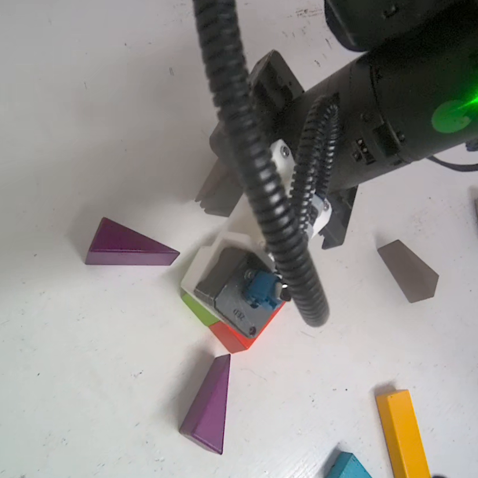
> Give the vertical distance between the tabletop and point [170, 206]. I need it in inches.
about 0.0 inches
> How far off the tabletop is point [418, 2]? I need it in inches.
about 8.5 inches
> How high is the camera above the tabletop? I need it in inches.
about 11.4 inches
